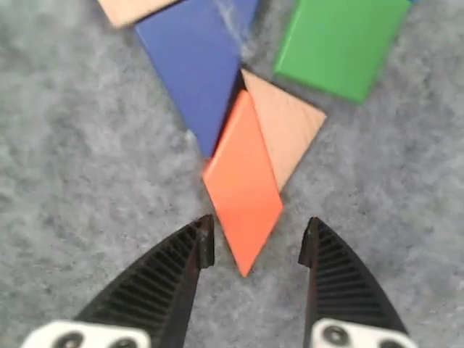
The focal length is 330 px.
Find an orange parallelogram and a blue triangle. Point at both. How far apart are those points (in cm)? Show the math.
Orange parallelogram: at (242, 192), depth: about 13.2 cm
Blue triangle: at (193, 72), depth: about 11.3 cm
Offset in the image plane: about 4.6 cm
Depth offset = 13.2 - 11.3 = 1.9 cm
Total distance = sqrt(offset in the image plane^2 + depth offset^2) = sqrt(4.6^2 + 1.9^2) = 5.0 cm
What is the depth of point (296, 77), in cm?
11.8
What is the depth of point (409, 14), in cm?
12.4
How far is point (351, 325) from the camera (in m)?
0.077
